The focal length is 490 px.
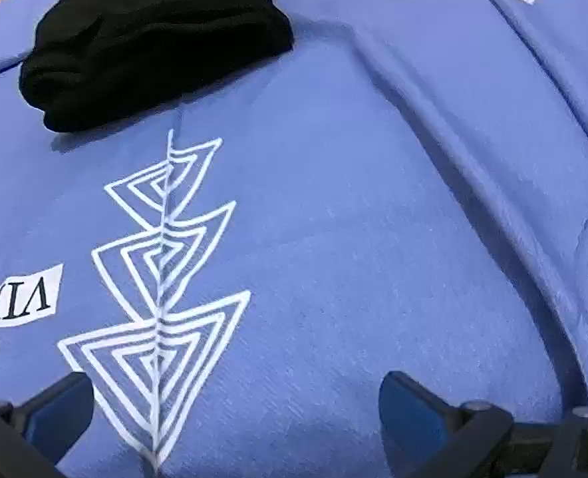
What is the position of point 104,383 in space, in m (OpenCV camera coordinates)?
(-0.082, 0.063, 0.199)

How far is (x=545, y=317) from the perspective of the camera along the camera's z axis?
16.3 cm

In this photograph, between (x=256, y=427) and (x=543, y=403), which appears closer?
(x=543, y=403)

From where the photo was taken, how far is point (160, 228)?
253mm

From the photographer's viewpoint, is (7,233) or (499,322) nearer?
(499,322)

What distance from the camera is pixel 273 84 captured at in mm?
306

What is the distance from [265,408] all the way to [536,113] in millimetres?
191

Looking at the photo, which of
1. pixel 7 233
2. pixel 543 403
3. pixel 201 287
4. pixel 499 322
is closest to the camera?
pixel 543 403

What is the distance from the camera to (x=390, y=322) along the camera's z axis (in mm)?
182

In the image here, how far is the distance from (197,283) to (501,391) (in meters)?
0.14

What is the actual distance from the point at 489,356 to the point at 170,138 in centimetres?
23.4

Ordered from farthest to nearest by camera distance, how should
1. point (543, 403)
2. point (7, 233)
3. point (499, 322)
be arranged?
point (7, 233)
point (499, 322)
point (543, 403)

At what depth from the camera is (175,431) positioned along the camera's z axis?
177 mm

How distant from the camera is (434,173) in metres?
0.22

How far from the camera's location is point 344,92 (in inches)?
10.89

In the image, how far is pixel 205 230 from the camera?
0.24 metres

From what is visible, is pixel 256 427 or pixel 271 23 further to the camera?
pixel 271 23

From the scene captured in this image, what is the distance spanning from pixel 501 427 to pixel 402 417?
3.8 cm

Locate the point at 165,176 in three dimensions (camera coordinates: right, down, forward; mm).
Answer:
(-75, -37, 284)

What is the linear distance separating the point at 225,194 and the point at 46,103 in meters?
0.18

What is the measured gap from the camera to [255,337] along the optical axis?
0.635 ft

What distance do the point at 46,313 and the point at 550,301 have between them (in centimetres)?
23.5

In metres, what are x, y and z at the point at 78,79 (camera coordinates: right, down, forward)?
(-0.147, -0.114, 0.312)
